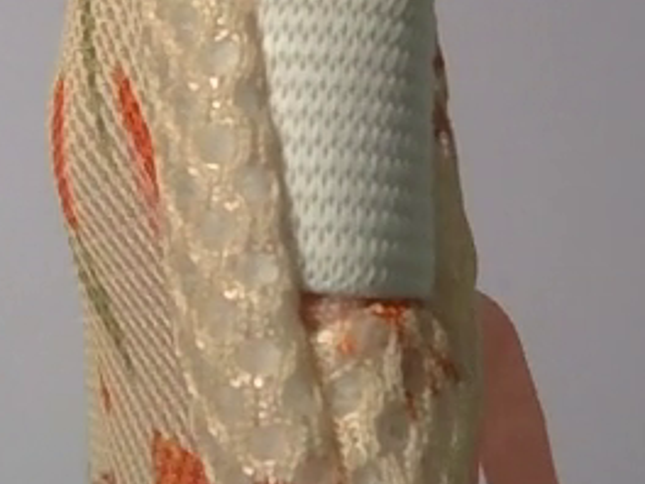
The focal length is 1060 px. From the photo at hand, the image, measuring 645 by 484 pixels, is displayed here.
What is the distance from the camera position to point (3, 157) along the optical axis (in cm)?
63.8

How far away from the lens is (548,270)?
639 mm

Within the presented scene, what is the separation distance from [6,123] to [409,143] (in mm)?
613

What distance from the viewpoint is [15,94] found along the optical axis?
2.113 feet

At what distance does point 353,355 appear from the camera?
61 mm

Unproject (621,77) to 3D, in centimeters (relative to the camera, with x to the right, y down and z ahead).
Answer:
(19.0, -10.5, 66.2)

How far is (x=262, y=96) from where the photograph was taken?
6.2cm

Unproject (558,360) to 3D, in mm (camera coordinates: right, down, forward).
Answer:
(140, 69, 632)

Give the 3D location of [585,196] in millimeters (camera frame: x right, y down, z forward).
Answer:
(162, -29, 648)

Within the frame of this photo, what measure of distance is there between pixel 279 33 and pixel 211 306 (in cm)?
1.7

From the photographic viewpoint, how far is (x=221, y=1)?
6.3 cm

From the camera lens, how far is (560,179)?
0.648m

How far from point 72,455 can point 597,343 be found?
0.313 meters

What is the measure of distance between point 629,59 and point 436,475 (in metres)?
0.644

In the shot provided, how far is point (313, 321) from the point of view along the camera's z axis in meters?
0.062

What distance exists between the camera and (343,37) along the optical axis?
0.203 ft
